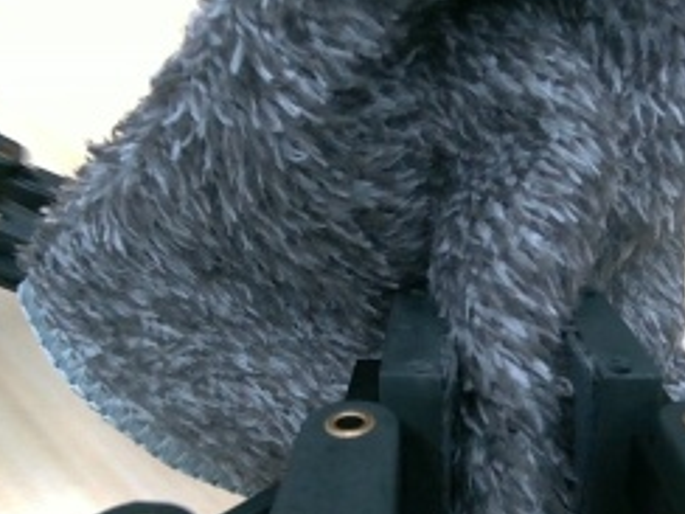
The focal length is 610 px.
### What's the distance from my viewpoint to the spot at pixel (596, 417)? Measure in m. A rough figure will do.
approximately 0.07 m

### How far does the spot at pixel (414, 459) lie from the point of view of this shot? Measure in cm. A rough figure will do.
approximately 8 cm

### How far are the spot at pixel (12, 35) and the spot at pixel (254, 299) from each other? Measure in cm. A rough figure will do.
approximately 36 cm

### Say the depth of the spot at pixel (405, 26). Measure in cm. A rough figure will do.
approximately 9 cm

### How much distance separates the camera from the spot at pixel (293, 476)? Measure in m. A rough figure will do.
approximately 0.06 m

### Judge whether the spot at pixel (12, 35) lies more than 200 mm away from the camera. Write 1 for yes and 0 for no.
1

